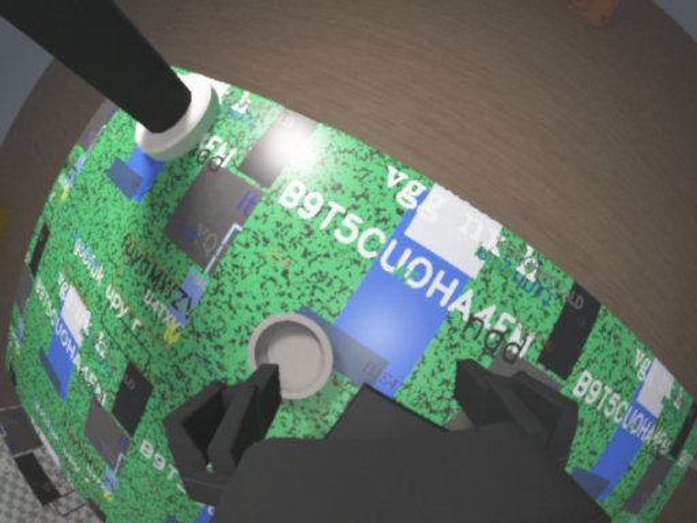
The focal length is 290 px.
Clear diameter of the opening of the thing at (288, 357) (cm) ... 4.6 cm
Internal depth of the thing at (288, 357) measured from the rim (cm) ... 1.1 cm
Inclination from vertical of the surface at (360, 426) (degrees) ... 90°
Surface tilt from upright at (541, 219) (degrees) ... 90°
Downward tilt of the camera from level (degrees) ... 80°
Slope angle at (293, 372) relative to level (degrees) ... 2°
